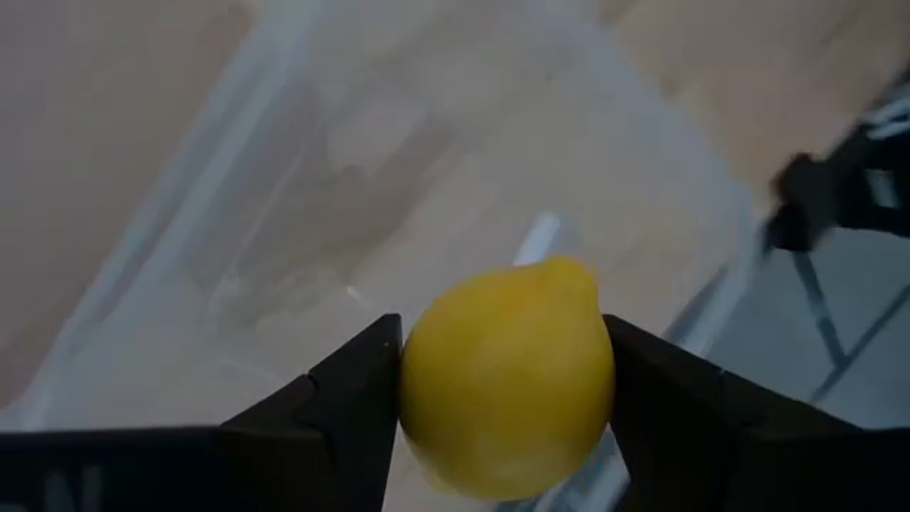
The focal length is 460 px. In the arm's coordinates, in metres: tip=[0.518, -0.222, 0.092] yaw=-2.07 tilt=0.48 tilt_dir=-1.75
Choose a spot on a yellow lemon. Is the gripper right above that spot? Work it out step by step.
Yellow lemon: at (509, 373)
Spot straight below the gripper: (500, 340)
Offset right in the picture ≈ -0.012 m
Offset up in the picture ≈ 0.004 m
Picture right, in the arm's axes = (cos(yaw), sin(yaw)) = (cos(-2.07), sin(-2.07)) = (-0.479, -0.878)
Picture up, in the arm's axes = (-sin(yaw), cos(yaw)) = (0.878, -0.479)
Move = offset right × picture right + offset up × picture up = -0.012 × (-0.479, -0.878) + 0.004 × (0.878, -0.479) = (0.009, 0.009) m
Target = tip + move = (0.518, -0.222) + (0.009, 0.009) = (0.527, -0.213) m
Length of the move = √(0.009² + 0.009²) = 0.013 m
Lined up (within 0.02 m)? 0.013 < 0.02, so yes
